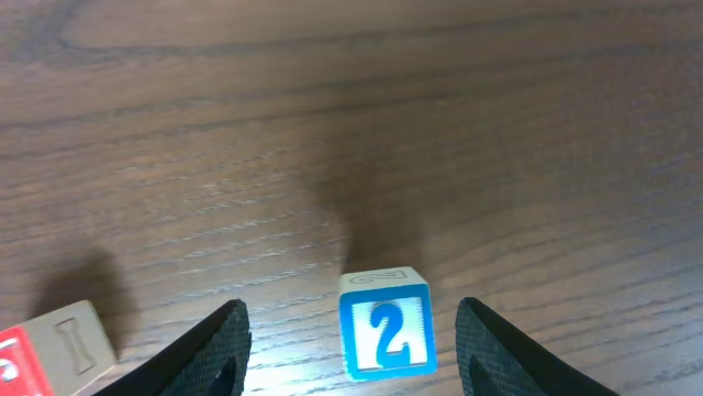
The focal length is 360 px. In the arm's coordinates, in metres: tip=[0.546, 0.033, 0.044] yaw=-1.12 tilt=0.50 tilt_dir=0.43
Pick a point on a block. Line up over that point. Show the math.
Block: pixel (389, 348)
Where the gripper would land: (347, 312)
Offset right in the picture ≈ 0.013 m
Offset up in the picture ≈ -0.011 m
Picture right, in the arm's axes = (cos(yaw), sin(yaw)) = (cos(-1.12), sin(-1.12)) = (0.436, -0.900)
Picture up, in the arm's axes = (-sin(yaw), cos(yaw)) = (0.900, 0.436)
Move = offset right × picture right + offset up × picture up = 0.013 × (0.436, -0.900) + (-0.011) × (0.900, 0.436) = (-0.004, -0.016) m
New position = tip + move = (0.546, 0.033) + (-0.004, -0.016) = (0.542, 0.017) m
Distance to move = √((-0.004)² + (-0.016)²) = 0.016 m
Lined up before moving (within 0.02 m)? 0.016 < 0.02, so yes
